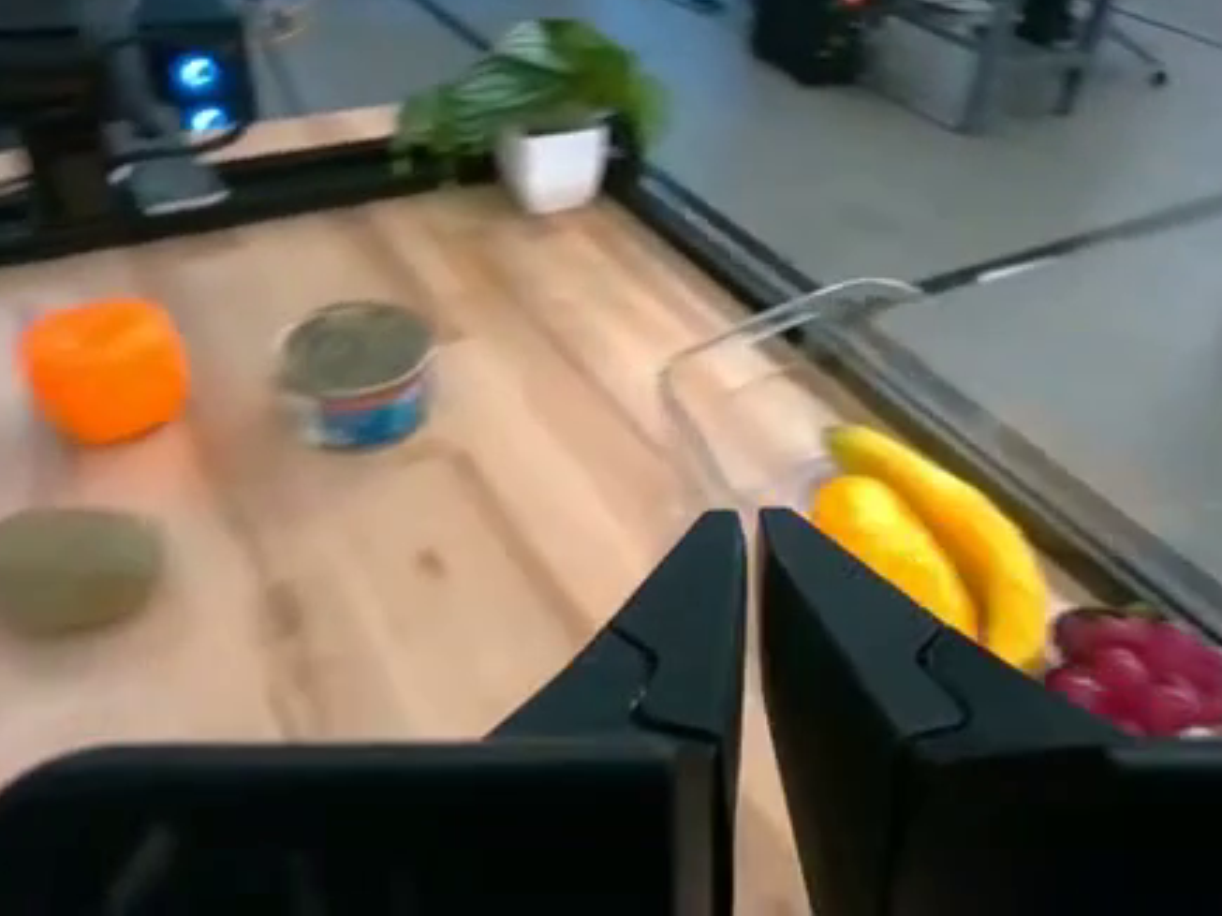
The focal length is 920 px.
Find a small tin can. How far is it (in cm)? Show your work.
Pixel: (358, 352)
Edge pixels: (282, 375), (428, 375)
Span in the image = 428 - 282 = 146 px
True span ~ 7.3 cm
Distance = focal length * true span / span in the image = 920 * 7.3 / 146 = 46.0 cm
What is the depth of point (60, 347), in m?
0.447
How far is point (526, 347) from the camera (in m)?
0.581
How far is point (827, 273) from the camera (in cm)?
242.8
